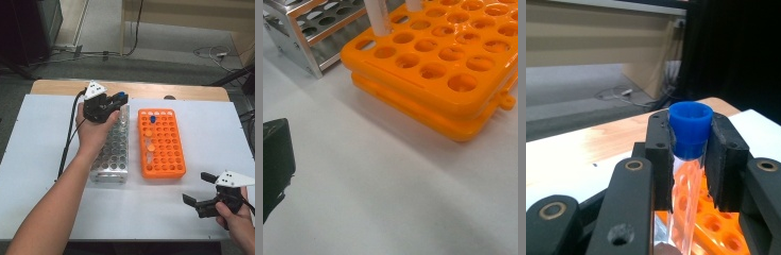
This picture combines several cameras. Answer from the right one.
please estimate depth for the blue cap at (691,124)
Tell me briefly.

Depth: 9.6 centimeters.

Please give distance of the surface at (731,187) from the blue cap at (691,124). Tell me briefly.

Roughly 2.9 centimeters.

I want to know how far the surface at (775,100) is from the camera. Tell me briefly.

Maybe 108.5 centimeters.

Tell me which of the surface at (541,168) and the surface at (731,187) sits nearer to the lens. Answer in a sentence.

The surface at (731,187) is closer to the camera.

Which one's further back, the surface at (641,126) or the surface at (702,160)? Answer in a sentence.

The surface at (641,126) lies farther out.

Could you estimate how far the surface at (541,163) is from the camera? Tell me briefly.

31.9 centimeters from the camera.

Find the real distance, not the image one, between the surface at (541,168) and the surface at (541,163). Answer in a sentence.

I'd say 1.0 centimeters.

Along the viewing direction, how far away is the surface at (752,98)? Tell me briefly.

Around 118.4 centimeters.

